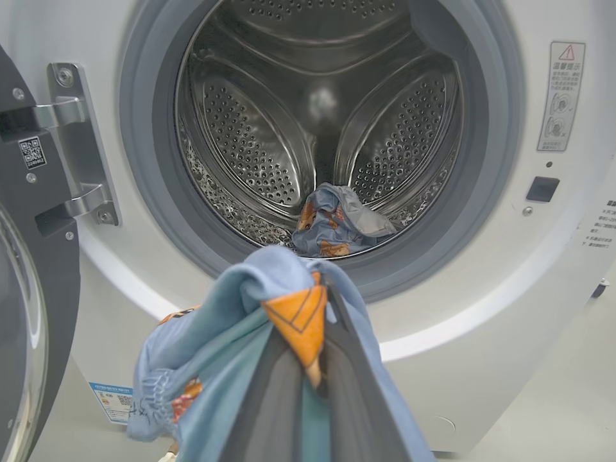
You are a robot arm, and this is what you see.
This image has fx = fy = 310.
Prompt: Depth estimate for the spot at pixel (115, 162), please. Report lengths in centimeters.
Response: 27.1

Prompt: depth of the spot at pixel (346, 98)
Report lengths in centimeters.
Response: 54.4

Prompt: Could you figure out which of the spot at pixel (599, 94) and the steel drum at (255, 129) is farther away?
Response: steel drum at (255, 129)

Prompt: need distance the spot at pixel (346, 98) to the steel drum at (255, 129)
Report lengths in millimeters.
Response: 174

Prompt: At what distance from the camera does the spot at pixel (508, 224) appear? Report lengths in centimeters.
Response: 29.8

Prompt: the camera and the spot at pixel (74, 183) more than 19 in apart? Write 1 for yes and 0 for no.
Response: 0

